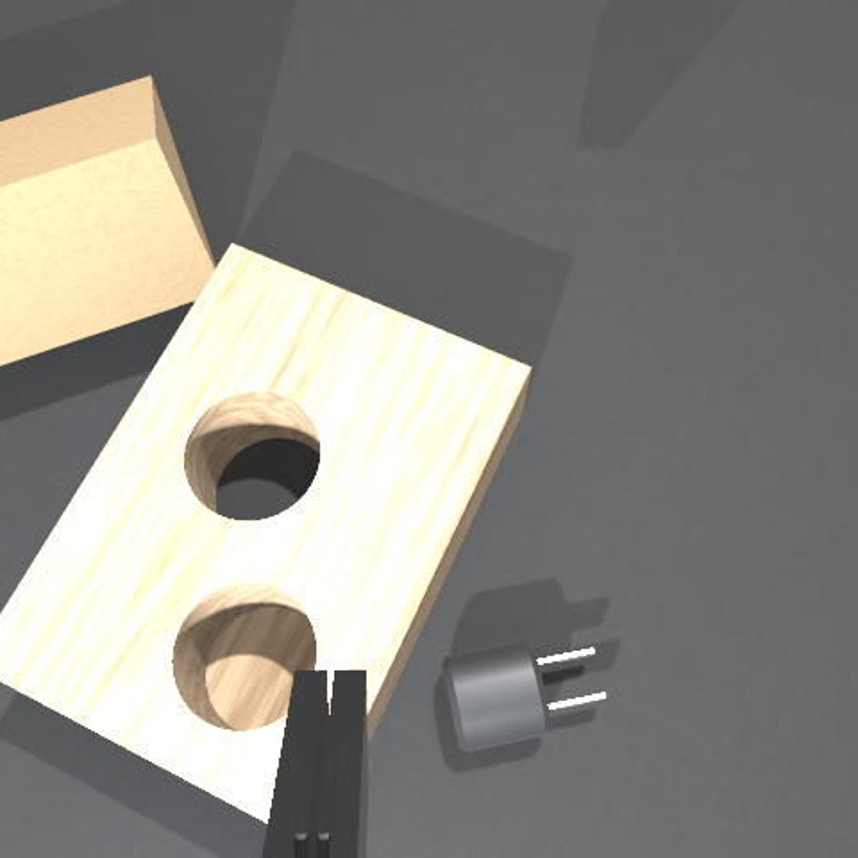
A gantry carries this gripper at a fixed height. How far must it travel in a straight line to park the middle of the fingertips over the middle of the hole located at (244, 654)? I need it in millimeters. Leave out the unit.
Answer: 43
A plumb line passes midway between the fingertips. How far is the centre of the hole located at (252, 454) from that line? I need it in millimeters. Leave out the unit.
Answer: 88
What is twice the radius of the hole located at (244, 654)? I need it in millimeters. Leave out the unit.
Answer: 38
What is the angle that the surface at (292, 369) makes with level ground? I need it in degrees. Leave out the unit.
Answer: 0
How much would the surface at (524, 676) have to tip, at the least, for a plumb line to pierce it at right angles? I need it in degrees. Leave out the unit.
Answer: 5
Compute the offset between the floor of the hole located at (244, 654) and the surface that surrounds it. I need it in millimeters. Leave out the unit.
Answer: 38
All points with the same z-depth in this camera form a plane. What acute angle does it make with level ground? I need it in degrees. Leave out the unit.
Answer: 21
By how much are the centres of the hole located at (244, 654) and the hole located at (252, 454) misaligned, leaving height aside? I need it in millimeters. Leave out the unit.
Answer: 56
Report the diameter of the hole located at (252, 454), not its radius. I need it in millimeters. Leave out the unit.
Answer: 39
